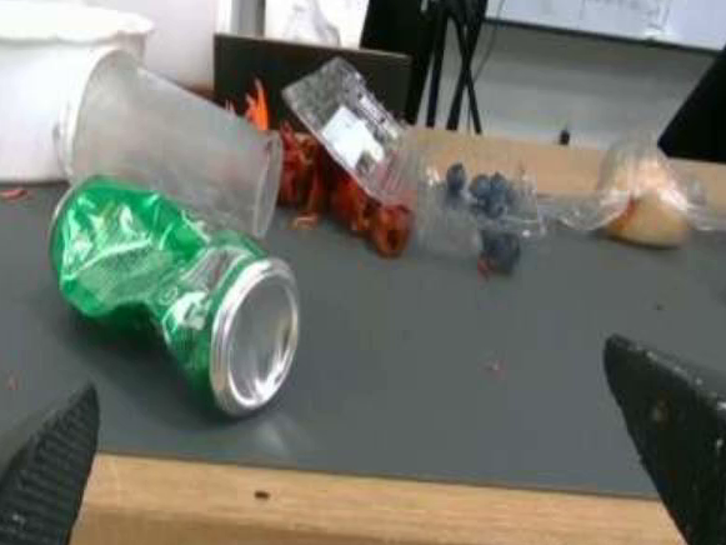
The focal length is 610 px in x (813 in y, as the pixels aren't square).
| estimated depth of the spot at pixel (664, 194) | 53.8 centimetres |
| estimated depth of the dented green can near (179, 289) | 26.3 centimetres |
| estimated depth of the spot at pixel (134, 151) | 40.8 centimetres |
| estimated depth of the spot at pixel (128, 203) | 31.5 centimetres |
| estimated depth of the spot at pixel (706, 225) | 57.8 centimetres |
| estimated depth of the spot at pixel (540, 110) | 291.5 centimetres |
